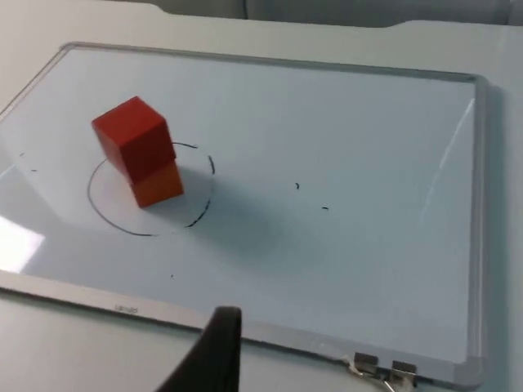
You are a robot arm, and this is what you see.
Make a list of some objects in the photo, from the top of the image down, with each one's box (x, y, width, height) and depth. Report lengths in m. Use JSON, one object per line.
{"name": "whiteboard", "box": [0, 45, 485, 339], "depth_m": 0.489}
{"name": "orange cube", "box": [92, 96, 84, 88], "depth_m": 0.430}
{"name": "orange cube", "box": [131, 162, 53, 45], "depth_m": 0.495}
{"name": "metal binder clip", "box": [343, 353, 71, 39], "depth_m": 0.386}

